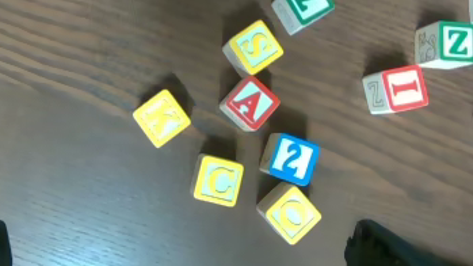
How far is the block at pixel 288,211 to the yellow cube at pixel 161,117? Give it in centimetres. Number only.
10.8

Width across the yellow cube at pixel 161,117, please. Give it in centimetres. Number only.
3.1

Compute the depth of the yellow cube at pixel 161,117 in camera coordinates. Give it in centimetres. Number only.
30.5

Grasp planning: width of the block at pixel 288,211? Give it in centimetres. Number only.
3.7

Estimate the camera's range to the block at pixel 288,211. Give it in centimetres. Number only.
30.4

